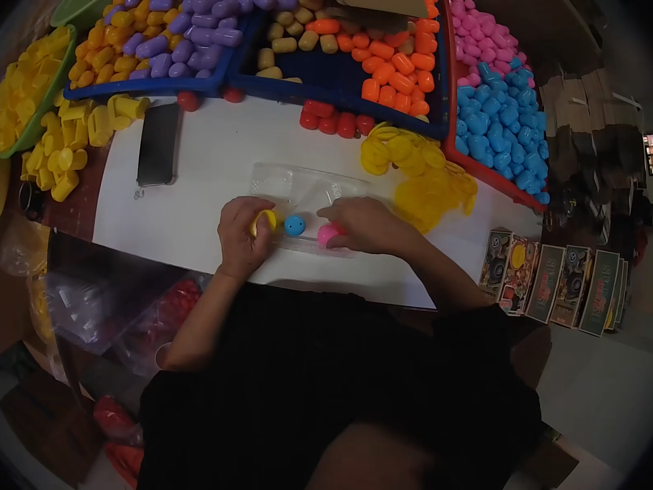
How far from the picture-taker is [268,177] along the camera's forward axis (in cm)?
37.9

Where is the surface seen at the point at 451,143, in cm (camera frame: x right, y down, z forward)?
(22.1, -17.7, 37.5)

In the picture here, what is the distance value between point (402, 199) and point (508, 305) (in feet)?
1.144

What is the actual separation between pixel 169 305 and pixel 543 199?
53.16 inches

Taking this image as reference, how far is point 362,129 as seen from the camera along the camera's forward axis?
0.393 m

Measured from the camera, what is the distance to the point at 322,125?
383 millimetres

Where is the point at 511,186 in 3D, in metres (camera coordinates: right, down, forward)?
(0.399, -0.124, 0.422)

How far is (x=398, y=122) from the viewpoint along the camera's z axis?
375 mm

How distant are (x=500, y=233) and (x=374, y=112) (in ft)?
1.221

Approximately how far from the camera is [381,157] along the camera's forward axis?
0.399 meters

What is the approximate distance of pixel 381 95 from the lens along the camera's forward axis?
15.30 inches

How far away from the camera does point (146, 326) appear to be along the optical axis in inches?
33.24

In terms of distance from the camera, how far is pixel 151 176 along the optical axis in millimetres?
335

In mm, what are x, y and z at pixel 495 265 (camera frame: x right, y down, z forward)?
(374, 45, 463)

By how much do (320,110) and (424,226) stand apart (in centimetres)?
27.0

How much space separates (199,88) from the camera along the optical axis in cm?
30.5

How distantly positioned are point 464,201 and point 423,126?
18.3cm
